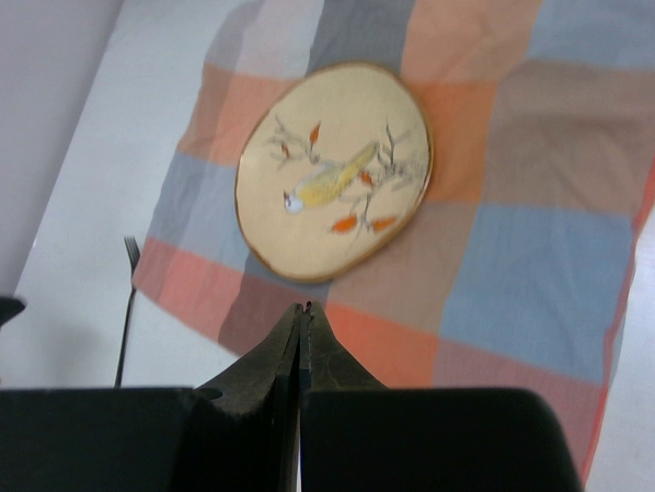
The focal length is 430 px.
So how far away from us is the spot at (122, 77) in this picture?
around 25.7 inches

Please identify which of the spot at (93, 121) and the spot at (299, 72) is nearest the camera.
the spot at (299, 72)

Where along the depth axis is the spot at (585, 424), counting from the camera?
around 9.4 inches

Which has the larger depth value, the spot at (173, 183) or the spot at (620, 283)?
the spot at (173, 183)

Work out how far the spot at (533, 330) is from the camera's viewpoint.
around 10.6 inches

